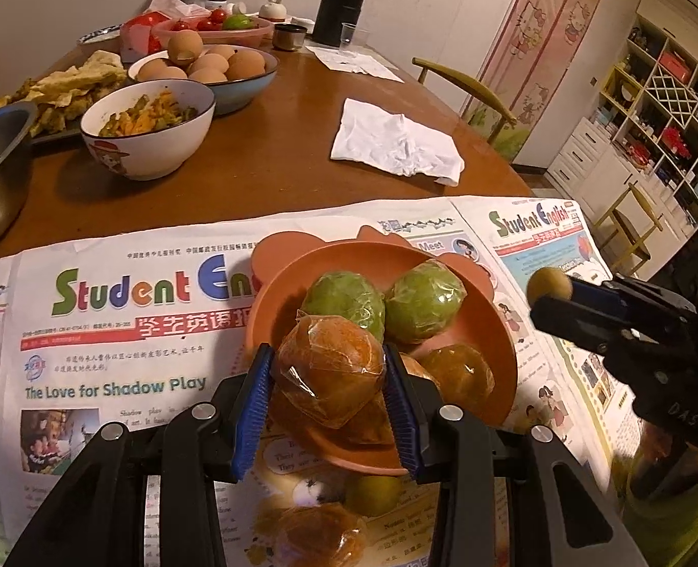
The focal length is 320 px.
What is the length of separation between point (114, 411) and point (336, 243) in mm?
155

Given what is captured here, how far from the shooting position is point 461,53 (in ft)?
3.797

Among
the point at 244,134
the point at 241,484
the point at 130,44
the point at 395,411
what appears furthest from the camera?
the point at 130,44

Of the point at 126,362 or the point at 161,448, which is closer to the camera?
the point at 161,448

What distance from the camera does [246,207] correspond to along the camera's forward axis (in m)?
0.221

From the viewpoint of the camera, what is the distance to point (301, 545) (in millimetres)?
88

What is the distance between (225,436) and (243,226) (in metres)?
0.157

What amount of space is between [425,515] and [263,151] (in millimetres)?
308

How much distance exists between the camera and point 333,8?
529 mm

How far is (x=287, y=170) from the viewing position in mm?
259

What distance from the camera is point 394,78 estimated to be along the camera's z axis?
54.3 centimetres

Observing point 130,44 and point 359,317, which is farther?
point 130,44

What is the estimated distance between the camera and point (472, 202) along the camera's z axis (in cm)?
30.8

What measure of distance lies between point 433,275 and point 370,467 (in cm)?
10.7

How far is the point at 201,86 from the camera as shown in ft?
0.697

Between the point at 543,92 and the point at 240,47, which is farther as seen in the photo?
the point at 543,92

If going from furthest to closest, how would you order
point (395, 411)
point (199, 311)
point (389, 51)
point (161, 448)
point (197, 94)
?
1. point (389, 51)
2. point (197, 94)
3. point (199, 311)
4. point (395, 411)
5. point (161, 448)

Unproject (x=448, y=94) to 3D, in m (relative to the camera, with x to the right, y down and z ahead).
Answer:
(0.543, -0.986, 1.383)

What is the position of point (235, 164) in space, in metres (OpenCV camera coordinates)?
(-0.097, -0.104, 0.247)

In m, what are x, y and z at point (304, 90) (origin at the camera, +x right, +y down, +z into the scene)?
(-0.058, -0.272, 0.382)

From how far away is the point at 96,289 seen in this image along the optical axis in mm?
140

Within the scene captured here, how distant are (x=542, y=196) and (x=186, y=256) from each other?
9.303 feet

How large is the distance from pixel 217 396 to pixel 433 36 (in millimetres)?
1523
